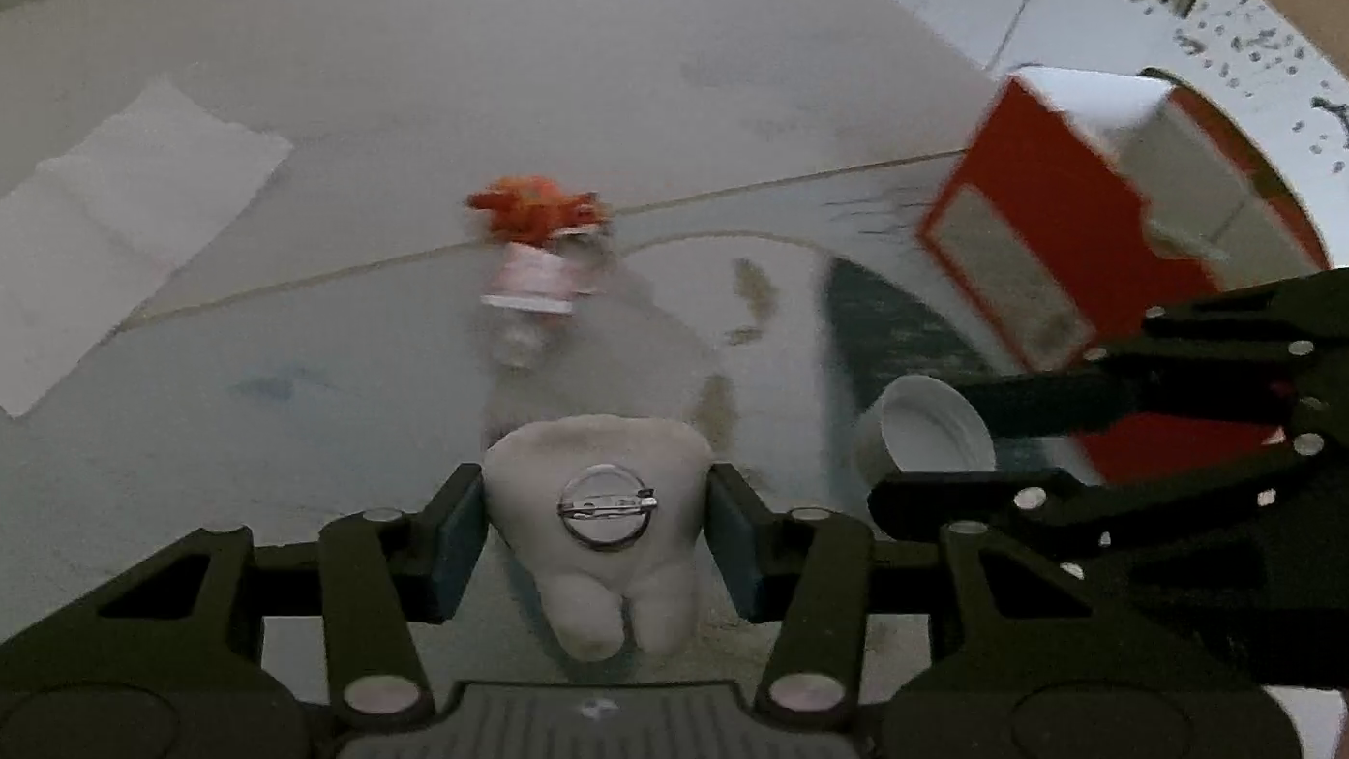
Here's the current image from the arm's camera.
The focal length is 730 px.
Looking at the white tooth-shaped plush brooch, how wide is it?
42 millimetres
